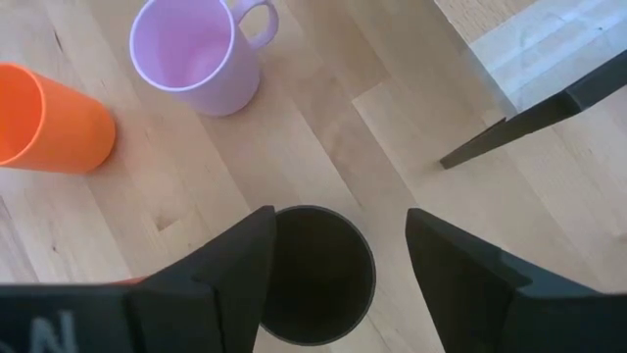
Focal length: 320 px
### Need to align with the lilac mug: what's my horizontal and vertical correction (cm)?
That's 13 cm left and 6 cm up.

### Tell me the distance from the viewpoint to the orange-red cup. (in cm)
Around 25 cm.

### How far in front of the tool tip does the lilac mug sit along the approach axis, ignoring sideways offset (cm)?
The lilac mug is 24 cm ahead.

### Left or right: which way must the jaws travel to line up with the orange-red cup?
Left, no doubt.

